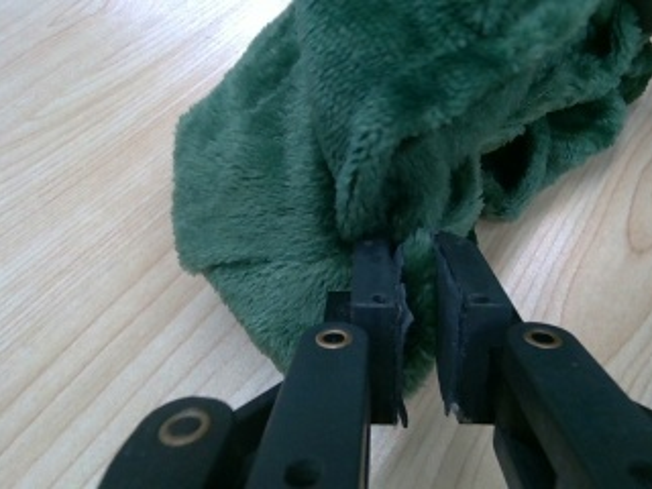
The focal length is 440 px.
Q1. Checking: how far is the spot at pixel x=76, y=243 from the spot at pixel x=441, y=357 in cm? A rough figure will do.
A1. about 15 centimeters

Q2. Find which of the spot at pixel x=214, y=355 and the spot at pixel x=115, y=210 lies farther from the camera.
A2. the spot at pixel x=115, y=210

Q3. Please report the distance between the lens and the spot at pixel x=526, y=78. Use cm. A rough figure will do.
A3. about 9 centimeters

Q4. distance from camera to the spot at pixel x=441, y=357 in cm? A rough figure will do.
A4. about 8 centimeters

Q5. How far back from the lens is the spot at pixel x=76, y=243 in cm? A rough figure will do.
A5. about 17 centimeters

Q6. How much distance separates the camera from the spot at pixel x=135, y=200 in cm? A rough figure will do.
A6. about 18 centimeters

